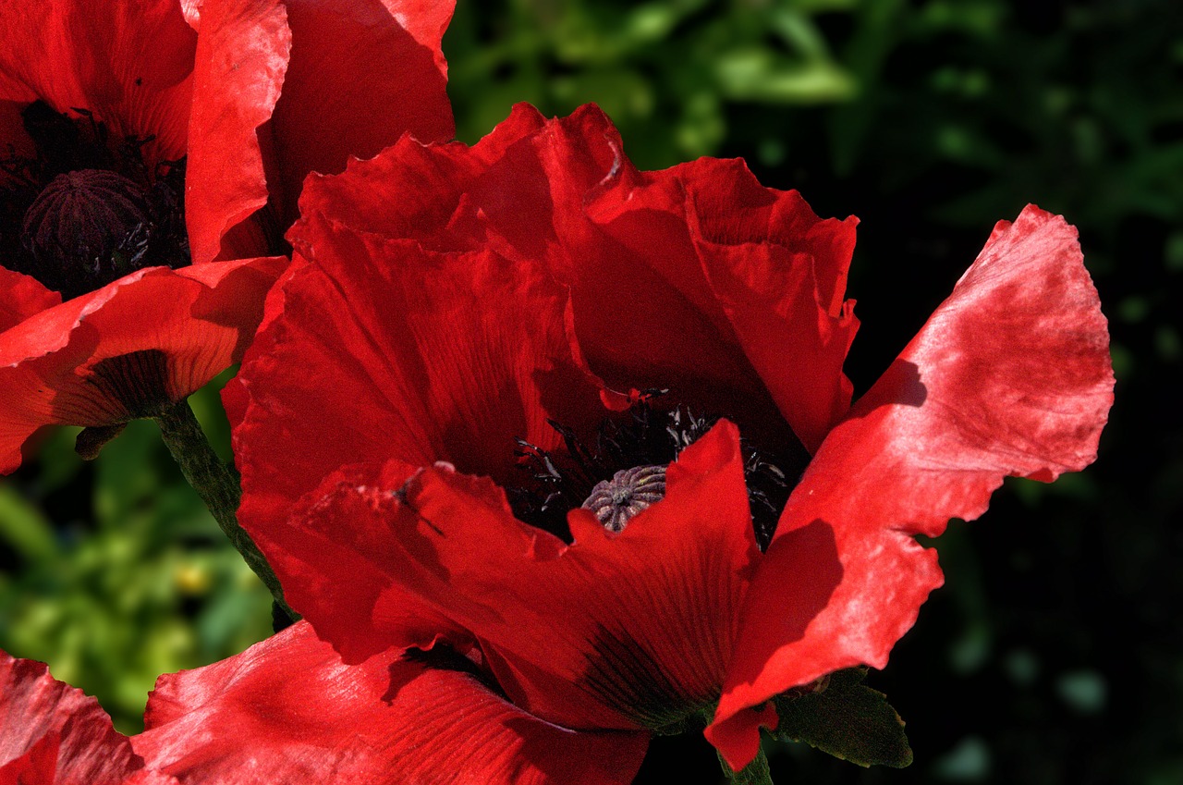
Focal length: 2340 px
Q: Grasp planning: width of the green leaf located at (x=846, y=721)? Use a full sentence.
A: Measured across, the green leaf located at (x=846, y=721) comes to 1.5 centimeters.
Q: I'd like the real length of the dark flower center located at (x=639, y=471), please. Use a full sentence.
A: Measured along its longest side, the dark flower center located at (x=639, y=471) is about 5.2 centimeters.
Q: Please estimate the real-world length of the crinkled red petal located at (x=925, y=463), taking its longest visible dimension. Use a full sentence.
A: The true length of the crinkled red petal located at (x=925, y=463), not its pixel size, is 9.0 centimeters.
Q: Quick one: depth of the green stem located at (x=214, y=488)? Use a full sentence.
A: Relative to the camera, the green stem located at (x=214, y=488) sits at a depth of 43.4 centimeters.
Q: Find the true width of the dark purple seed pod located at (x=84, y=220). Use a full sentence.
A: Edge to edge, the dark purple seed pod located at (x=84, y=220) spans 2.3 centimeters.
